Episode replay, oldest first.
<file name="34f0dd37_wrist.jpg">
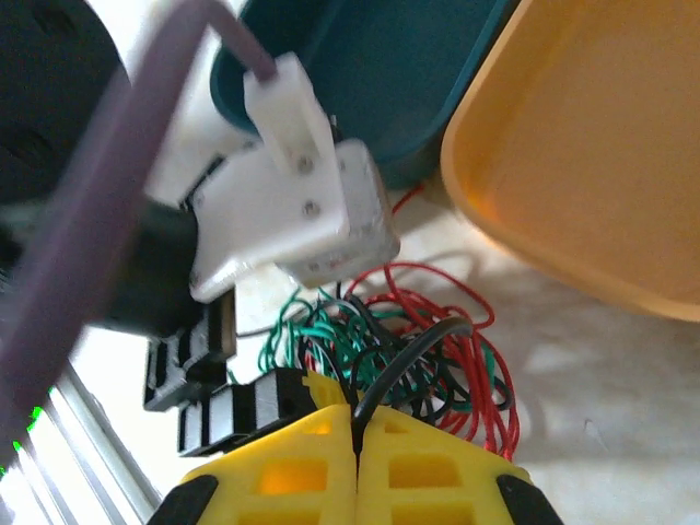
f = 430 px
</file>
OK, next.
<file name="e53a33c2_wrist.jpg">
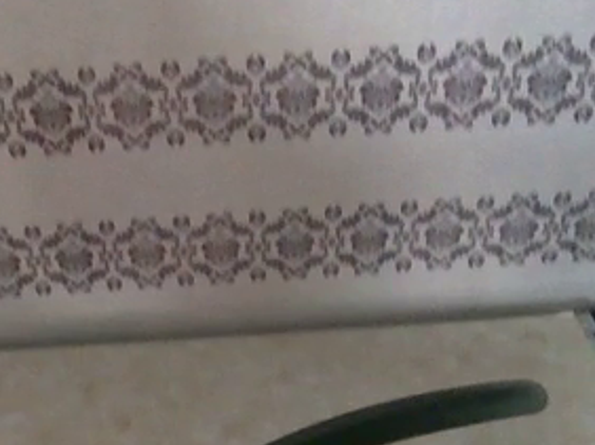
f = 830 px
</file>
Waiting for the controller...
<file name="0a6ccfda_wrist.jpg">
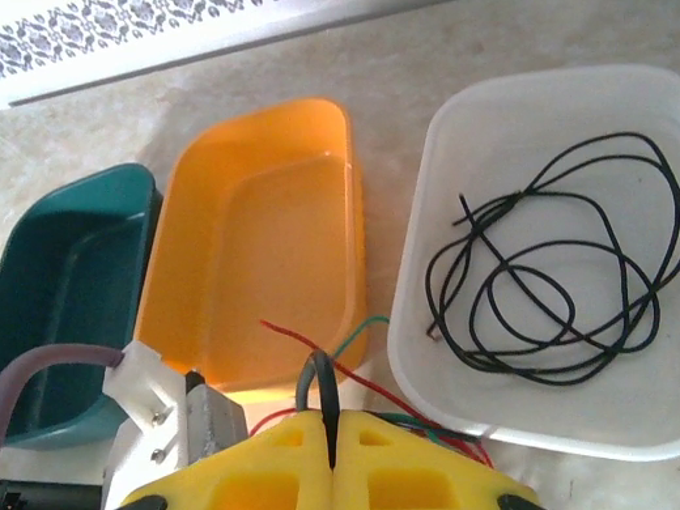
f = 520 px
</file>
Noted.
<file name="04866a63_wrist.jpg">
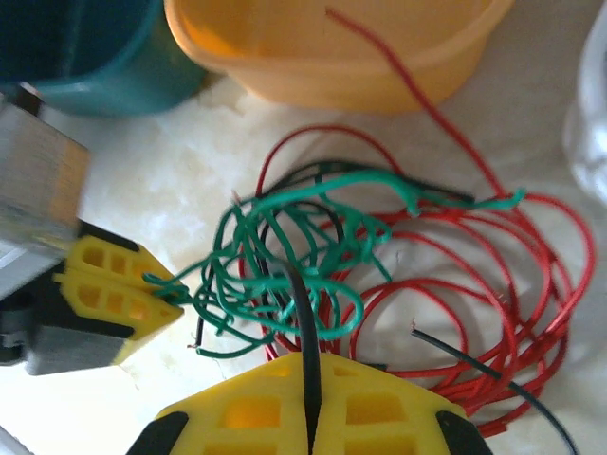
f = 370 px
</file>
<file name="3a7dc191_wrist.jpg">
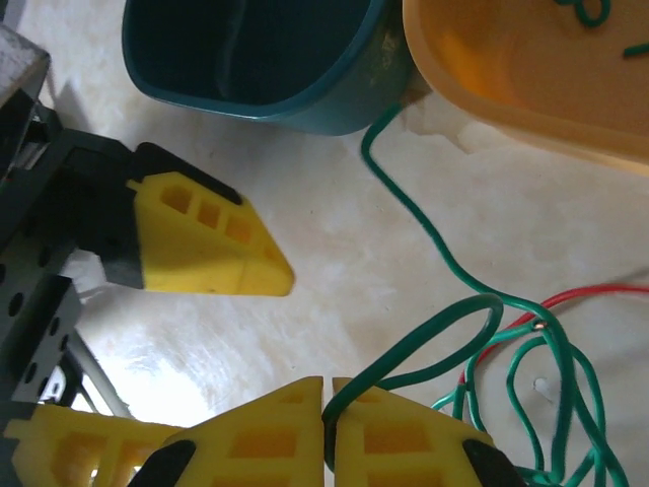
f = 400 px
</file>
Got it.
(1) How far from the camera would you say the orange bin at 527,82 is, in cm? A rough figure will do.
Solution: 17
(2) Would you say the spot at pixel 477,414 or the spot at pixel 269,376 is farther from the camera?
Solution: spot at pixel 269,376
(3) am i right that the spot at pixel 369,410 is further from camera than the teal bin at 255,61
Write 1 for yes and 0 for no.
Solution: 0
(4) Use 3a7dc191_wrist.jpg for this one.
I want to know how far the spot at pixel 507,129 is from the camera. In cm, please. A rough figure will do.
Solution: 12
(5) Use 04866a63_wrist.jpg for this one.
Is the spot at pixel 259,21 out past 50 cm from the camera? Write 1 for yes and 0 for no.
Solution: 0
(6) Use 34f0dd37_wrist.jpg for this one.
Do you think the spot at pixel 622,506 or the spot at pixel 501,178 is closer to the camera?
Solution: spot at pixel 622,506
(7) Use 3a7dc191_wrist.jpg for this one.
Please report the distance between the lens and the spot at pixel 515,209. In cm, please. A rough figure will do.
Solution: 17
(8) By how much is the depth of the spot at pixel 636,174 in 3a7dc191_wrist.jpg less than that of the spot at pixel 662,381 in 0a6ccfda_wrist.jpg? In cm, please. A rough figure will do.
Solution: 14
